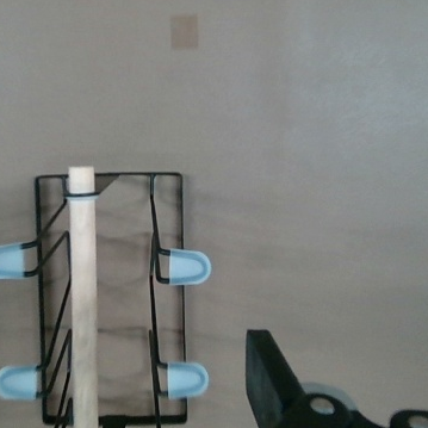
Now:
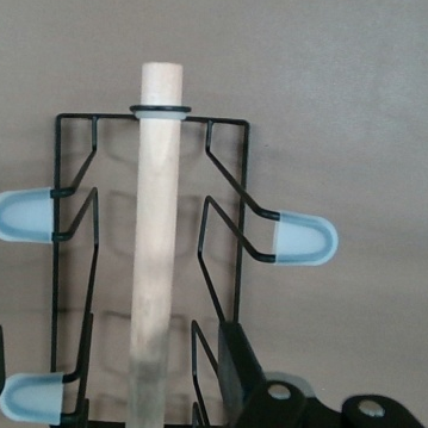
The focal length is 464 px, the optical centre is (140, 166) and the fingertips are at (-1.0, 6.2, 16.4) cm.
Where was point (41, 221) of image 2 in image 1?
[16, 263]
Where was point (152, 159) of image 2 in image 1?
[77, 223]
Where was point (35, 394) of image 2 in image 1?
[19, 379]
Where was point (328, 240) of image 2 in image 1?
[204, 266]
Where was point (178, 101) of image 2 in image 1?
[92, 188]
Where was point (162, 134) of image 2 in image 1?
[82, 210]
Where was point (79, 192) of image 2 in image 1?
[53, 235]
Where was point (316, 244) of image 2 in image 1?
[196, 270]
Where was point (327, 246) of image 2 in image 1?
[204, 270]
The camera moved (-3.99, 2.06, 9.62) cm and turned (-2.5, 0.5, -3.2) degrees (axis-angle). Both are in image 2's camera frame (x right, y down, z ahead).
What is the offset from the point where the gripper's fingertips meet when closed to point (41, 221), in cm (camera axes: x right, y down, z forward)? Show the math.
In image 1: (16, 263)
Lens distortion: small
With the camera's turn undone = (16, 263) rotated by (2.5, -0.5, 3.2) degrees = (8, 235)
Disparity in x = 8 − 41 = -33 px
Pixels from centre = 8 − 140 = -132 px
Depth = (focal length × move right − pixels from centre × move ahead) ÷ disparity = (464 × (-3.99) − (-132) × 9.62) ÷ (-33) = (-1851.36 − (-1269.84)) ÷ (-33) = -581.52 ÷ (-33) = 17.6 cm
Right of the camera = (x − centre x) × depth ÷ focal length = (41 − 140) × 17.6 ÷ 464 = -3.8 cm
Down from the camera = (y − centre y) × depth ÷ focal length = (221 − 166) × 17.6 ÷ 464 = 2.1 cm
From the fingertips = (right, down, depth) − fingertips = (-3.8, 2.1, 17.6) − (-1.0, 6.2, 16.4) = (-2.8, -4.1, 1.2) cm
Between the fingers? no
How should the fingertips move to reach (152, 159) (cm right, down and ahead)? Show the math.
In image 1: (77, 223)
Lens distortion: small
With the camera's turn undone = (77, 223) rotated by (2.5, -0.5, 3.2) degrees = (71, 199)
Disparity in x = 71 − 152 = -81 px
Pixels from centre = 71 − 140 = -69 px
Depth = (focal length × move right − pixels from centre × move ahead) ÷ disparity = (464 × (-3.99) − (-69) × 9.62) ÷ (-81) = (-1851.36 − (-663.78)) ÷ (-81) = -1187.58 ÷ (-81) = 14.7 cm
Right of the camera = (x − centre x) × depth ÷ focal length = (152 − 140) × 14.7 ÷ 464 = 0.4 cm
Down from the camera = (y − centre y) × depth ÷ focal length = (159 − 166) × 14.7 ÷ 464 = -0.2 cm
From the fingertips = (right, down, depth) − fingertips = (0.4, -0.2, 14.7) − (-1.0, 6.2, 16.4) = (1.4, -6.4, -1.7) cm
Between the fingers? no
